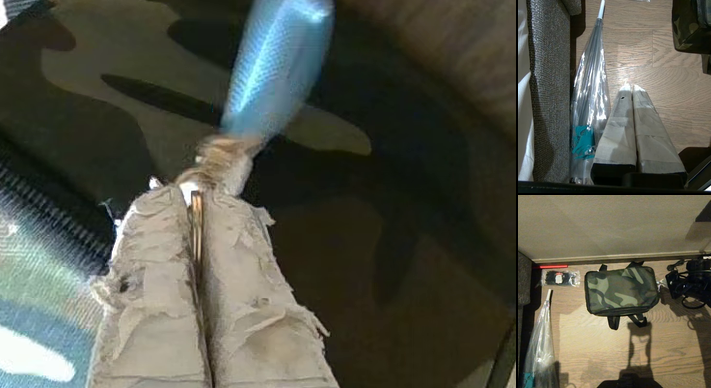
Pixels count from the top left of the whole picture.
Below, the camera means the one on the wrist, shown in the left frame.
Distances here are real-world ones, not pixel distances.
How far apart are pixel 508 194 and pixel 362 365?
0.352 feet

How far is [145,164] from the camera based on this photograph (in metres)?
0.16

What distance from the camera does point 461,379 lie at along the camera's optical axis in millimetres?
187

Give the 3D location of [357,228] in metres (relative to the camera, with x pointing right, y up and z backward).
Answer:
(0.028, -0.011, -0.192)

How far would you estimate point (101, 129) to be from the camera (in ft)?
0.54

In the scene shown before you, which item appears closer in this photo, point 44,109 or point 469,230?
point 44,109

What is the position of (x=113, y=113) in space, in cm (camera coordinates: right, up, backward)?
(-4.0, 2.2, -17.2)

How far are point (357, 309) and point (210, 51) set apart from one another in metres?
0.10

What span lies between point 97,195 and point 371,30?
0.15m

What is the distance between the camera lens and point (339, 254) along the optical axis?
0.601 feet

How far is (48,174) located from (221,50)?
0.09 meters

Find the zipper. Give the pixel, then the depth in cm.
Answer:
[1,177], 14.3 cm

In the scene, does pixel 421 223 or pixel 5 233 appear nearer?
pixel 5 233

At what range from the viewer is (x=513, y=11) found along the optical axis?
0.24 metres

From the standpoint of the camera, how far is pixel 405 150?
227mm

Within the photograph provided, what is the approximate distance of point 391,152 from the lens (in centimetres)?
22.4

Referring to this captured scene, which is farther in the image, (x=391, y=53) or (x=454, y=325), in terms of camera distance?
(x=391, y=53)

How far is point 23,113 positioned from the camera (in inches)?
6.36
